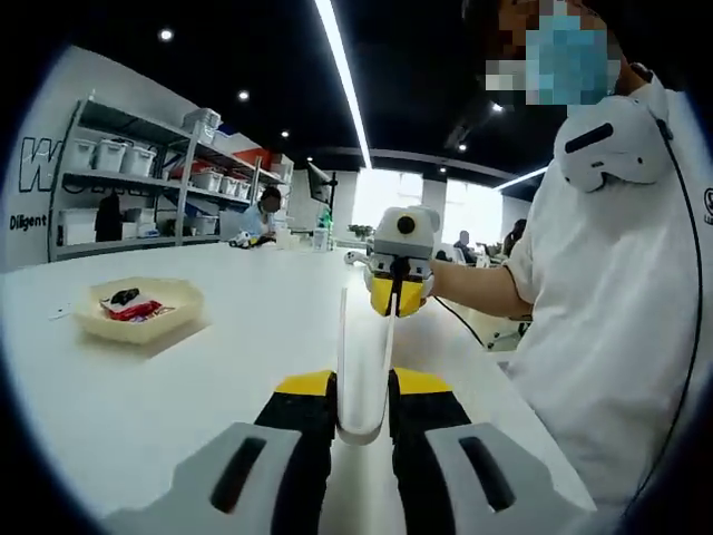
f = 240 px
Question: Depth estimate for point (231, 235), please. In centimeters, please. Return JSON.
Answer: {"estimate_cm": 216.3}

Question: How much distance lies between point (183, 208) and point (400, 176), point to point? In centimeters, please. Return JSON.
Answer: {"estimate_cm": 507.8}

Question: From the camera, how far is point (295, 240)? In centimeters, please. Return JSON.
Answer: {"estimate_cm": 134.2}

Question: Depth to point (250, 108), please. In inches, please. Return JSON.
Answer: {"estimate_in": 112.5}

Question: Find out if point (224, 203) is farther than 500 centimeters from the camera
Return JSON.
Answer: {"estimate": false}

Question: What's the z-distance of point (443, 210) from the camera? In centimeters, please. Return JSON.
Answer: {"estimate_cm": 557.5}

